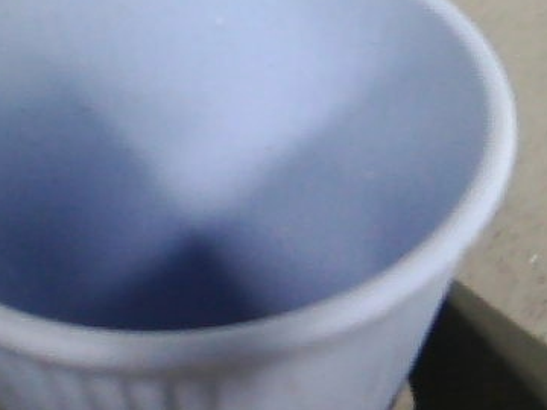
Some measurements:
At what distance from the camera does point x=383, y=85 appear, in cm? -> 10.3 cm
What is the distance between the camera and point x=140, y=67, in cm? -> 11.5 cm
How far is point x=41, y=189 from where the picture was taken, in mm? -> 113 mm
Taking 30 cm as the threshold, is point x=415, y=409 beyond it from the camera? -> no
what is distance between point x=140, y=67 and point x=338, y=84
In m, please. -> 0.031 m
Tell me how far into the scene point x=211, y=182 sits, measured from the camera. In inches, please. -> 5.2 in
